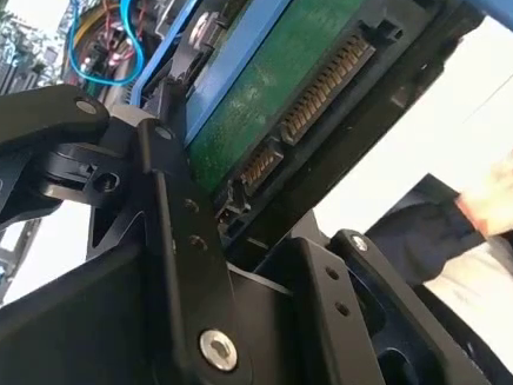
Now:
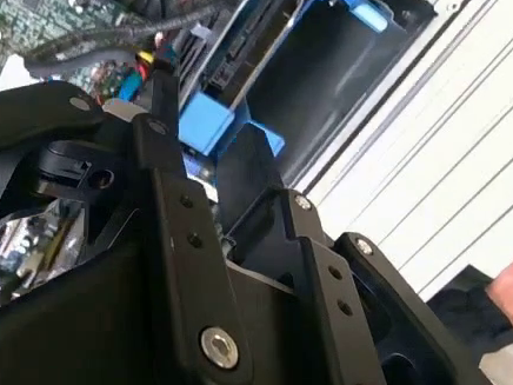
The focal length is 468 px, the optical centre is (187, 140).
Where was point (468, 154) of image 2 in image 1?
hidden
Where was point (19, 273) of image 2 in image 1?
hidden
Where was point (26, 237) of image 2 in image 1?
hidden
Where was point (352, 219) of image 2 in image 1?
hidden
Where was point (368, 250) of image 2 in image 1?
on the gripper
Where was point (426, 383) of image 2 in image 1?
on the gripper
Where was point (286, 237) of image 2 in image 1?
on the gripper
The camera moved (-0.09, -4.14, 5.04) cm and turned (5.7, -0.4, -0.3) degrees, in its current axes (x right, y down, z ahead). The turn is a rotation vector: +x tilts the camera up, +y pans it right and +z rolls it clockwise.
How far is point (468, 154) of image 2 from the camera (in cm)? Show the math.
Same point in image 1: hidden, so can't triangulate
Depth ~ 40.2 cm
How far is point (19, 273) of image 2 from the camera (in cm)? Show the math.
Same point in image 1: hidden, so can't triangulate
Depth ~ 43.3 cm
